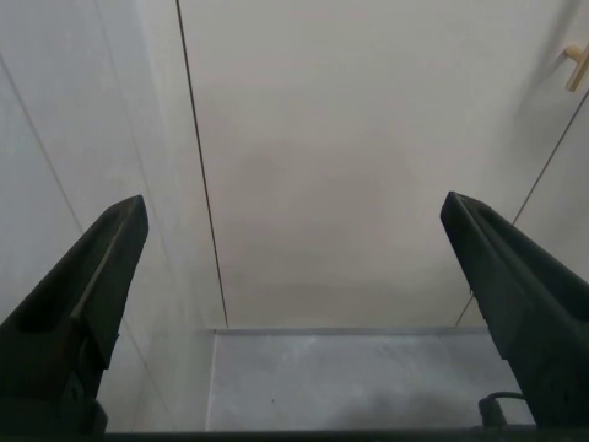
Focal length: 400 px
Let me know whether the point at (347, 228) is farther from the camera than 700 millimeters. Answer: No
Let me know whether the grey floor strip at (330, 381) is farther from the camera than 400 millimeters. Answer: Yes
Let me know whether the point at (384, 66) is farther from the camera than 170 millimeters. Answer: Yes
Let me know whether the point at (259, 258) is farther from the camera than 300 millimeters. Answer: Yes
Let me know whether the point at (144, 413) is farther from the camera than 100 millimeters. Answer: Yes
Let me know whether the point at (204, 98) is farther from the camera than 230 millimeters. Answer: Yes
